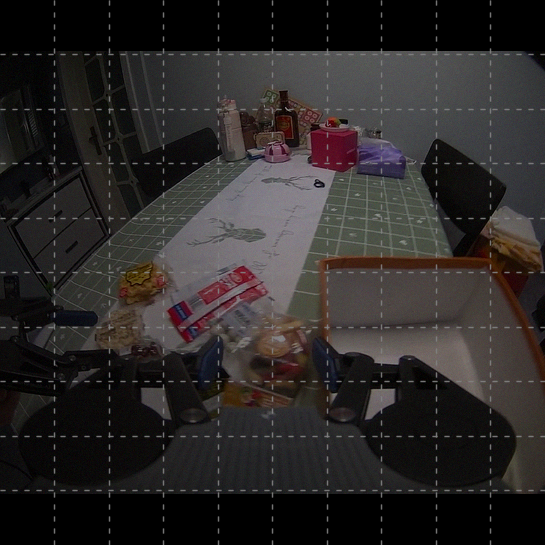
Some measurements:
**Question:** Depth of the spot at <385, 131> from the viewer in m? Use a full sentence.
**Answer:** The distance from the camera to the spot at <385, 131> comes out to 0.822 m.

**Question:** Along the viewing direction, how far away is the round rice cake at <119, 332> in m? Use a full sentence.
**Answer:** Measured from the camera, the round rice cake at <119, 332> is 0.324 m away.

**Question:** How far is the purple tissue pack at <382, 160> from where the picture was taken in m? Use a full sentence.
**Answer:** The camera sees the purple tissue pack at <382, 160> at a depth of 0.640 m.

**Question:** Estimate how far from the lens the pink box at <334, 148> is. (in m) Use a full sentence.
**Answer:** Seen from the camera, the pink box at <334, 148> lies at a depth of 0.677 m.

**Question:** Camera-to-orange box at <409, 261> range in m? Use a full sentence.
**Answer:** The camera is separated from the orange box at <409, 261> by 0.235 m.

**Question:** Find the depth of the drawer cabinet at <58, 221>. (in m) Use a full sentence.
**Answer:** The drawer cabinet at <58, 221> has a depth from the camera of 1.416 m.

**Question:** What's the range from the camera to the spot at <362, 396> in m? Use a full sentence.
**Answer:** The estimated depth of the spot at <362, 396> from the camera is 0.067 m.

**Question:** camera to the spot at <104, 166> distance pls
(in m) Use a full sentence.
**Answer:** The depth at the spot at <104, 166> is 1.585 m.

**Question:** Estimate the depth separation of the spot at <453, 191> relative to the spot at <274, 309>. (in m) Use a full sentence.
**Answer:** Taking the spot at <274, 309> as the reference, the spot at <453, 191> is farther away by 0.202 m.

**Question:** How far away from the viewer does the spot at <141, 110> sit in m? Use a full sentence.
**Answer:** Along the camera's viewing axis, the spot at <141, 110> is 1.056 m out.

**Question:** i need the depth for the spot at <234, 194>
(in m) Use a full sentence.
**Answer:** The distance from the camera to the spot at <234, 194> comes out to 0.657 m.

